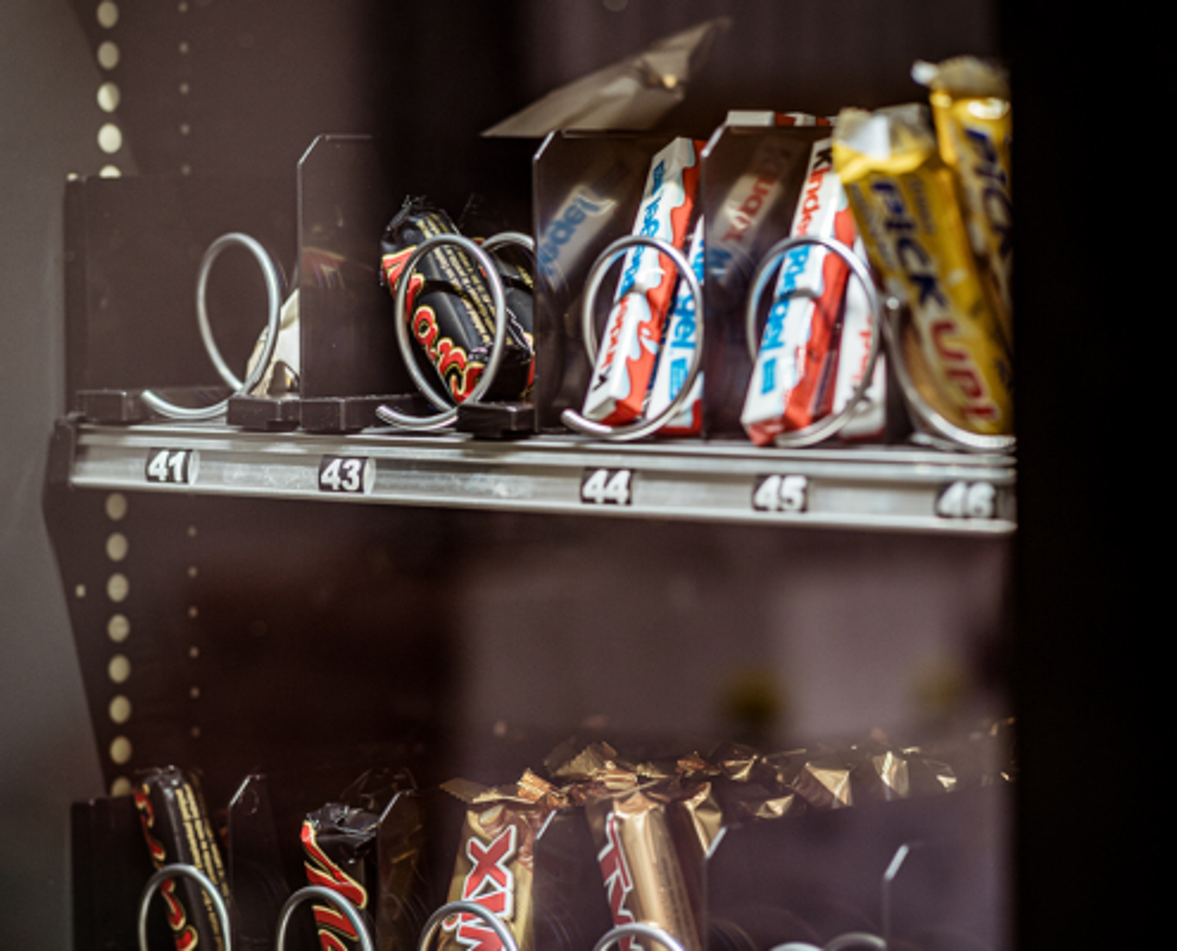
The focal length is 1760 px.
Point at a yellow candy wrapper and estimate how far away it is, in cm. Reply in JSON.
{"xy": [926, 257], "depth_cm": 59.6}
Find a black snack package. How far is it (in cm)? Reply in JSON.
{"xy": [457, 307], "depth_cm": 73.5}
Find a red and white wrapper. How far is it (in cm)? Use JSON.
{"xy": [804, 315], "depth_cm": 63.1}
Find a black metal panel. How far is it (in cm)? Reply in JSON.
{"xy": [345, 274], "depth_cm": 76.1}
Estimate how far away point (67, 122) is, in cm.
85.3
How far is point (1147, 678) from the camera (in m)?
0.504
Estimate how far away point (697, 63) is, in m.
0.723
